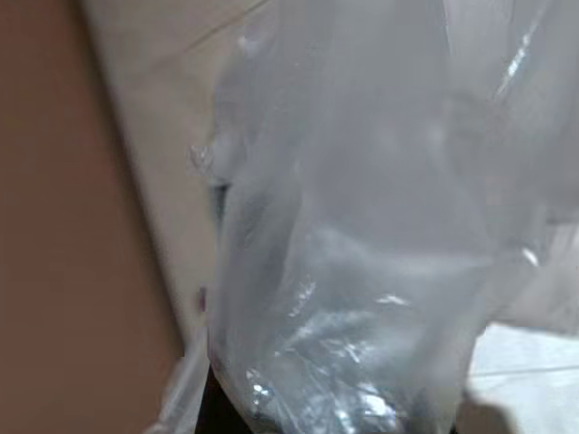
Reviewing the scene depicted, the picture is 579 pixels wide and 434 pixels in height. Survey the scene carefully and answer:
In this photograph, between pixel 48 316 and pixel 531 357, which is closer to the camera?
pixel 531 357

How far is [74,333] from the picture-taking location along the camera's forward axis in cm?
98.4

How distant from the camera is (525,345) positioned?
0.796 metres

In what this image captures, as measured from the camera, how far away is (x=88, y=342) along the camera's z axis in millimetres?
1004

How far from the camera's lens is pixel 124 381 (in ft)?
3.413

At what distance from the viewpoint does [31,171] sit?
0.995 meters

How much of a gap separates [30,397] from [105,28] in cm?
67.7

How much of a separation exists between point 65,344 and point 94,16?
0.614m

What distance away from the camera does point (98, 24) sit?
3.758 ft

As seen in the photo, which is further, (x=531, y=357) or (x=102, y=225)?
(x=102, y=225)

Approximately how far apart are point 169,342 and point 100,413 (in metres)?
0.195

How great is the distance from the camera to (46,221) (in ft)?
3.262

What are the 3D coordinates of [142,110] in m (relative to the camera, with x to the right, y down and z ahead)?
(-0.274, -0.197, 1.124)

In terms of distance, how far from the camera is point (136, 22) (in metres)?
1.095

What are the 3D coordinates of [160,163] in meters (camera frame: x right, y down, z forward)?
(-0.240, -0.099, 1.119)

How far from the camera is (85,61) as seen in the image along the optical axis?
113.9cm

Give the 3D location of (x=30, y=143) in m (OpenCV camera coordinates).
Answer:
(-0.439, -0.125, 1.008)

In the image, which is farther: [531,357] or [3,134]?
[3,134]

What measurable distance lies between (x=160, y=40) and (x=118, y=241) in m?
0.367

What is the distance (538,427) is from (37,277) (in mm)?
769

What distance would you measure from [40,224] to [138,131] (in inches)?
10.39
